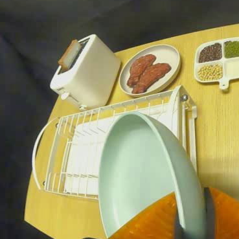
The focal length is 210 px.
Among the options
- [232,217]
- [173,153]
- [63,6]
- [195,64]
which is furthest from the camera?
[63,6]

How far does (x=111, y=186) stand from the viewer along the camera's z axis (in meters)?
0.255

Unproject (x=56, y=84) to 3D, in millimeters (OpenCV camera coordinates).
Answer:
(-190, -109, 598)

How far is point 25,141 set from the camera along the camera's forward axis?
1.041m

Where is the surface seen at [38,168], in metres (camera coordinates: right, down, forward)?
(-0.331, 0.213, 0.771)

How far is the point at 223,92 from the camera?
44.1 centimetres

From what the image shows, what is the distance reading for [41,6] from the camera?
2.382 feet

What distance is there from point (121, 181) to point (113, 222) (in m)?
0.062

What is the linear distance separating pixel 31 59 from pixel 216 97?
97.6cm

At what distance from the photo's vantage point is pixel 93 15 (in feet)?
2.415

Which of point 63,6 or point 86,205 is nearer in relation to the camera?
point 86,205

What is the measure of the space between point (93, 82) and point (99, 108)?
4.32 inches

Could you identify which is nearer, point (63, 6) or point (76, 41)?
point (76, 41)

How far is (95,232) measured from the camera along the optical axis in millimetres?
470

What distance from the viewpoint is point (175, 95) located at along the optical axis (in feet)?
1.286

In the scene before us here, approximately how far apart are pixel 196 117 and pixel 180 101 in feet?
0.281

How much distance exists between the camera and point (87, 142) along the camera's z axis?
0.614 metres
